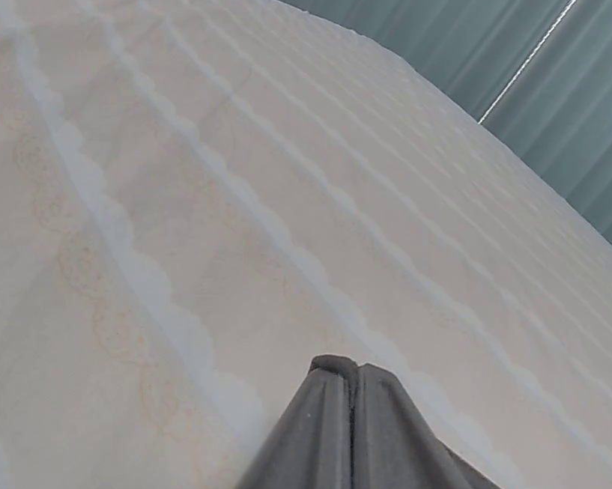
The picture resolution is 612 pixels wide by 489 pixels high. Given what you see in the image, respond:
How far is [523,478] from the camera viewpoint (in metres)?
0.162

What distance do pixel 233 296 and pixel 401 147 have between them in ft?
1.046

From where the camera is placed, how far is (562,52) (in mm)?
1023

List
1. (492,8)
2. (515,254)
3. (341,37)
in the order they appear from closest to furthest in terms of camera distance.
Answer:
(515,254) → (341,37) → (492,8)

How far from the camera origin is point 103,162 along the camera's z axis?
17.0 centimetres

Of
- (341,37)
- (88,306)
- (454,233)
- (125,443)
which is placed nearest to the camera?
(125,443)

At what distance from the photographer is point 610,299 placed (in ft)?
1.485

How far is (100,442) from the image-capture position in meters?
0.100

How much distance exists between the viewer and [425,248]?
0.906 feet

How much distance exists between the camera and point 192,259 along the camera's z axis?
163mm

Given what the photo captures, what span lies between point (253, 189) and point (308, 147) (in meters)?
0.091

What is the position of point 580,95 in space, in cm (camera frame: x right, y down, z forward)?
(91.4, -46.9, 103.4)

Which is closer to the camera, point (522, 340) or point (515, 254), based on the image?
point (522, 340)

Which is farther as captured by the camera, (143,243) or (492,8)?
(492,8)

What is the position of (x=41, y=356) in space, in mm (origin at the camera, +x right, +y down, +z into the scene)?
(-79, 35, 106)

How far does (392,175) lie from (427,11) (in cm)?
127.6

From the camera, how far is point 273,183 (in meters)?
0.234

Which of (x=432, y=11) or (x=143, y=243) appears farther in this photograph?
(x=432, y=11)

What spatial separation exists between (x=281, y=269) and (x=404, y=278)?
0.086 meters

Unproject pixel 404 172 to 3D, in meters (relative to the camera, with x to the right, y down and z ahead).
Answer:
(0.095, -0.068, 0.363)

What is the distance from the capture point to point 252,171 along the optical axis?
0.231m

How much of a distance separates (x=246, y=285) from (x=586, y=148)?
1.361 metres

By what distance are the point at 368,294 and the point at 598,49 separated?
135.1 cm
